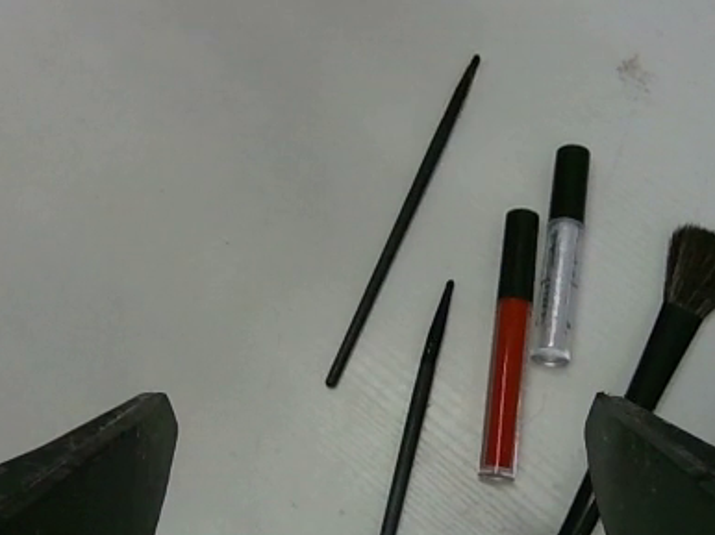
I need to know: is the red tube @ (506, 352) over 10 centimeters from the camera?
Yes
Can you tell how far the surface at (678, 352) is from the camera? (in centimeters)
Roughly 25.6 centimeters
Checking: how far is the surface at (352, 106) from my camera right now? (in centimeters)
Roughly 32.8 centimeters
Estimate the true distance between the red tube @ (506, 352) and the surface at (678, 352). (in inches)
Roughly 2.4 inches
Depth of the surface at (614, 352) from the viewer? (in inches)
Roughly 10.5 inches
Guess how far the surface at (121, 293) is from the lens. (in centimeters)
Roughly 30.5 centimeters
